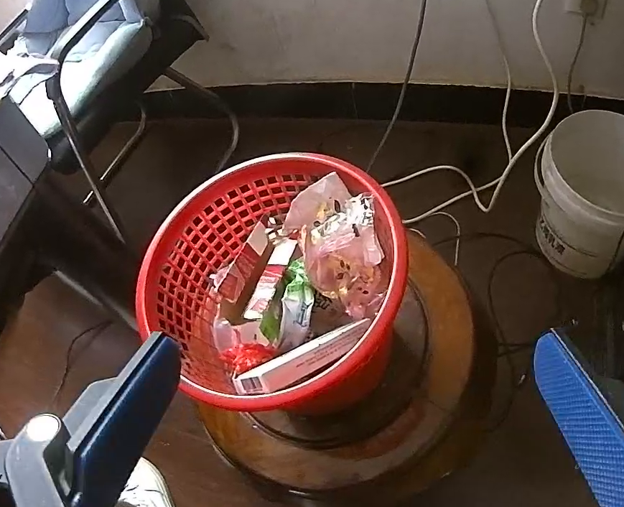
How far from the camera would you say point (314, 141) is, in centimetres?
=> 118.4 cm.
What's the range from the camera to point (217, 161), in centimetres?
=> 121.9 cm.
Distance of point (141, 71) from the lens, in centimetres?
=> 81.1 cm.
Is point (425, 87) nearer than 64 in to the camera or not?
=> Yep.
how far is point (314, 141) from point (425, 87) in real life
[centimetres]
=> 33.5 cm.
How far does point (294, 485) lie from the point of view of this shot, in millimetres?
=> 407 mm.
